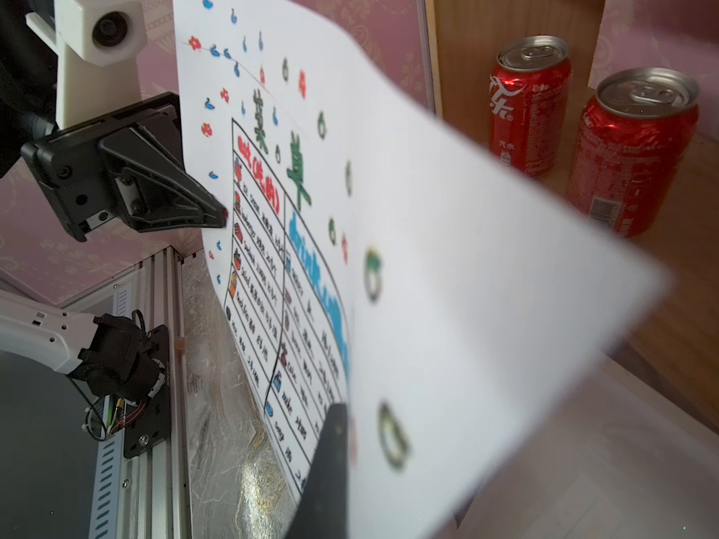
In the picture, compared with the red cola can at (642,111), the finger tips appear lower.
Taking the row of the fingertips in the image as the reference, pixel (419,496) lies below it.
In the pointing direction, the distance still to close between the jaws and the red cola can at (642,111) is 17 centimeters.
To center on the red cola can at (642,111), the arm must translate right.
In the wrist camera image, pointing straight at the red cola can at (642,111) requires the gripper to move up.
